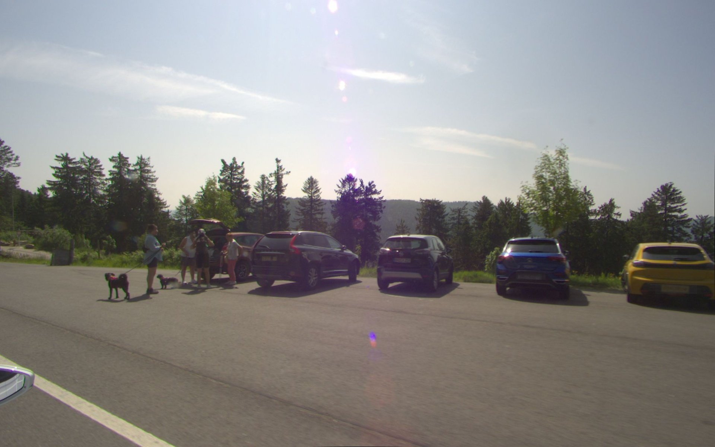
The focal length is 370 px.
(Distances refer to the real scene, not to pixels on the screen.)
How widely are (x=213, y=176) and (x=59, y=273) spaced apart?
311 inches

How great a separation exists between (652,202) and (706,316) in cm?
8106

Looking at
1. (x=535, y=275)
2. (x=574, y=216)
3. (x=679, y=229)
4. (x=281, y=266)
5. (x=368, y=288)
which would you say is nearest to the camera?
(x=535, y=275)

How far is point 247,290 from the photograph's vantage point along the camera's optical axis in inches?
404

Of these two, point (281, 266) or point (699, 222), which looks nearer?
point (281, 266)

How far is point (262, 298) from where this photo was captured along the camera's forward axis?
350 inches

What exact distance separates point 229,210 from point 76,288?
9370mm

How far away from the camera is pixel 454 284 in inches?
501

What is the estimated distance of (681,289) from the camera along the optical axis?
7948 mm

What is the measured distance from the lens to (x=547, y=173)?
14.0 meters

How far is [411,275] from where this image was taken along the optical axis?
32.9ft

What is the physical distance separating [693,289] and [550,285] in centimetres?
273

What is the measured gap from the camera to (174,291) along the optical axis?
1001 centimetres

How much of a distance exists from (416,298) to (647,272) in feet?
17.4

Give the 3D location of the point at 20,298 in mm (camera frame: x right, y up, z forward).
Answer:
(-7922, -1536, 8590)

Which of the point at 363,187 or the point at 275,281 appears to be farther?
the point at 363,187

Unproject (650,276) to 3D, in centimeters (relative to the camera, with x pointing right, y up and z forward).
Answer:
(670, -102, 837)

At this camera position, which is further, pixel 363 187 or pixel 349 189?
pixel 349 189

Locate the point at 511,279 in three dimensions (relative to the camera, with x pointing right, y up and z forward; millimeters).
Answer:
(3918, -1204, 9328)

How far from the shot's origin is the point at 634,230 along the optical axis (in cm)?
7502

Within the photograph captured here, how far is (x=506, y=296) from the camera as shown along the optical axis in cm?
986

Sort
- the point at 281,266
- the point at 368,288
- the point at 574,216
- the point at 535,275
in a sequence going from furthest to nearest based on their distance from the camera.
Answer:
1. the point at 574,216
2. the point at 368,288
3. the point at 281,266
4. the point at 535,275

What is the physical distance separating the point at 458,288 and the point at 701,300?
555cm
